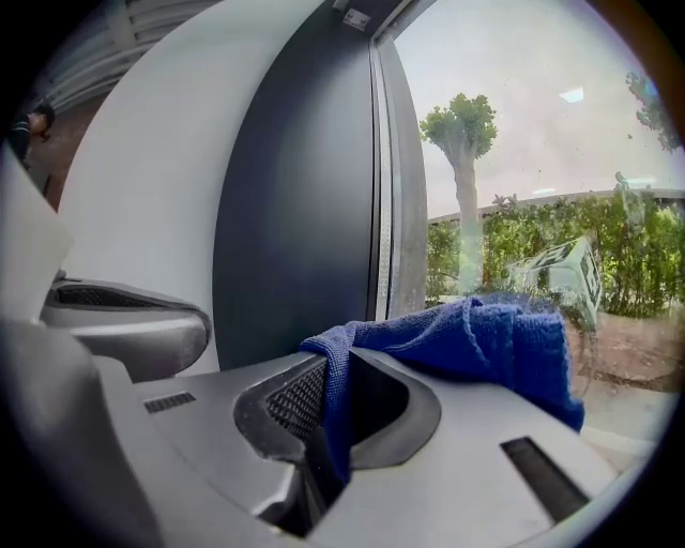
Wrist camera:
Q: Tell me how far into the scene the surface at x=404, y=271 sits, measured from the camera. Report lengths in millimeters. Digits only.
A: 148
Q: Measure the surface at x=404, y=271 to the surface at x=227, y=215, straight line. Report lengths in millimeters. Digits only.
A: 149
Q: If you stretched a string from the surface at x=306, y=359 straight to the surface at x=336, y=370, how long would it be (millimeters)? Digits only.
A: 17
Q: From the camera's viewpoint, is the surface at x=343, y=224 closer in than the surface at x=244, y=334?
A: No.
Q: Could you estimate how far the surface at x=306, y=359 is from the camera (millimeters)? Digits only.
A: 62
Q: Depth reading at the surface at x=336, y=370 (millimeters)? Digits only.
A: 69
